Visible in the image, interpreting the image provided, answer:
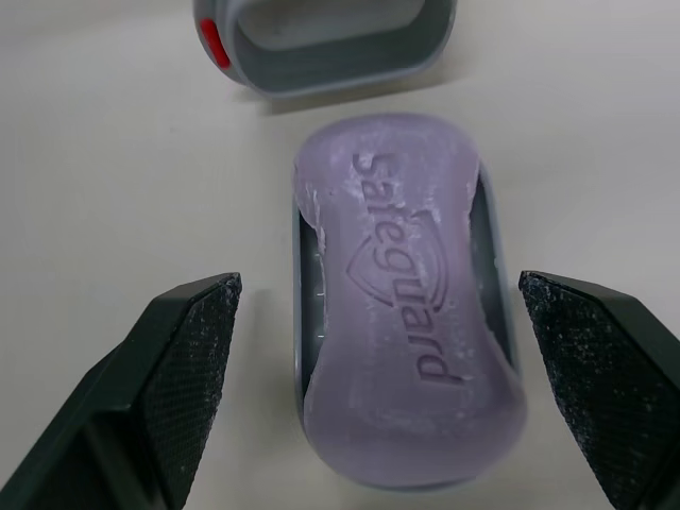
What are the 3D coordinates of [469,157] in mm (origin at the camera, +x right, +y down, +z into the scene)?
(31, -24, 100)

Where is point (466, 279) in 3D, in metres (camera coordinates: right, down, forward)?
(0.026, 0.005, 0.087)

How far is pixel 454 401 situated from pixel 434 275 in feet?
0.080

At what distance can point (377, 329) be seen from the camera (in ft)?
0.267

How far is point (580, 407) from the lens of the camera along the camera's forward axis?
76 mm

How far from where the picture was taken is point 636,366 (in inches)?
2.43

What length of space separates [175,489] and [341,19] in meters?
0.128

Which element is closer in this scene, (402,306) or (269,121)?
(402,306)

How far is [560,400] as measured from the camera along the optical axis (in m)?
0.083

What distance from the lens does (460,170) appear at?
0.097m

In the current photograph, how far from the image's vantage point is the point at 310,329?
0.339ft

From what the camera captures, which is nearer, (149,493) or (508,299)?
(149,493)

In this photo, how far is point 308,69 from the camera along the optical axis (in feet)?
0.421

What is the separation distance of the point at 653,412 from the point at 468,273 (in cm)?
3.9

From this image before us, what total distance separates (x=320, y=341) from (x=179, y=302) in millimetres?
39

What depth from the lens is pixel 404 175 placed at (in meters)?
0.094

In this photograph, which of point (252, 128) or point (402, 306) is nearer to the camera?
point (402, 306)

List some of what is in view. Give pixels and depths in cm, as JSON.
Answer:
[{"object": "grey inner tray", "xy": [492, 266], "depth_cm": 10.7}]
